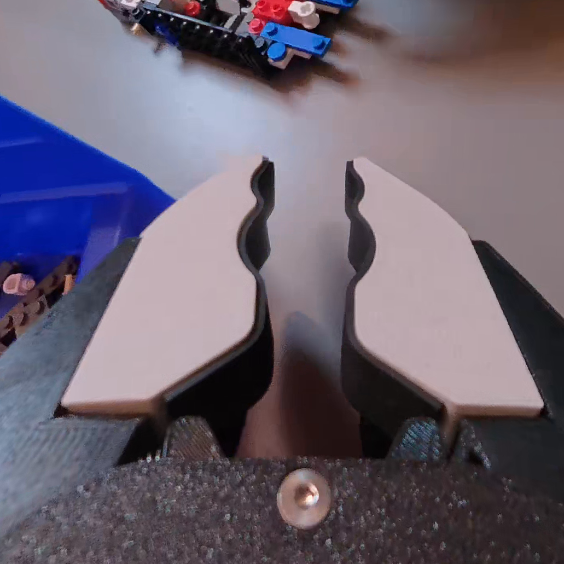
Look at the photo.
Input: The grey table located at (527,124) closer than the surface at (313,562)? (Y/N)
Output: N
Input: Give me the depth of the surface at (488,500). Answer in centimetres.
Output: Depth: 5.3 cm.
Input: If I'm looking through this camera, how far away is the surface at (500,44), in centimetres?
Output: Depth: 14.9 cm.
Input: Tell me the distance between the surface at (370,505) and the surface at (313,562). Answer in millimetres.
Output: They're about 8 mm apart.
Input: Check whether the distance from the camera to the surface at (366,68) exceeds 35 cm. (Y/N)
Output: N
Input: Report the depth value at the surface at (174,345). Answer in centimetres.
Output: Maybe 7.5 cm.
